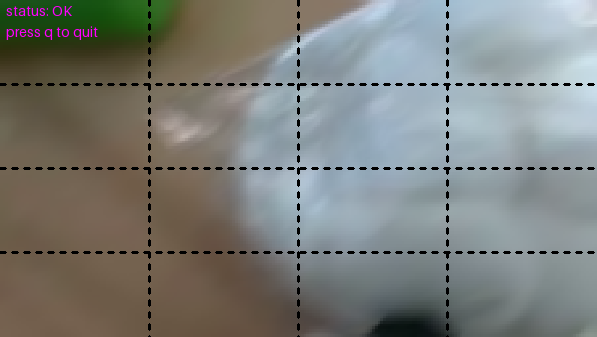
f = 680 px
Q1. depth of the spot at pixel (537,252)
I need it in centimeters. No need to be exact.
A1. 10cm

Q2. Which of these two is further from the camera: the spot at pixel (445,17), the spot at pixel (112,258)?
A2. the spot at pixel (112,258)

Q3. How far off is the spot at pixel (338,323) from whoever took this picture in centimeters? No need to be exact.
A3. 12cm

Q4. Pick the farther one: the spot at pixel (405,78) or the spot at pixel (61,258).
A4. the spot at pixel (61,258)

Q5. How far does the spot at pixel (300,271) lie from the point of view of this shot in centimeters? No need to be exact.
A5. 11cm

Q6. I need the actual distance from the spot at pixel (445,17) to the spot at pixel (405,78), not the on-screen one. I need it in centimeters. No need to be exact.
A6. 1cm

